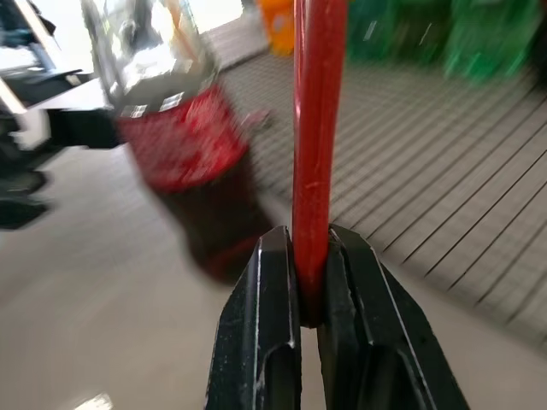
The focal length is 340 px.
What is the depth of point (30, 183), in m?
0.21
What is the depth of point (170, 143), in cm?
14.1
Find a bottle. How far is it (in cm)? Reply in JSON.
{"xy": [179, 127], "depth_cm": 13.8}
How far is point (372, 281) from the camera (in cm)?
6.8
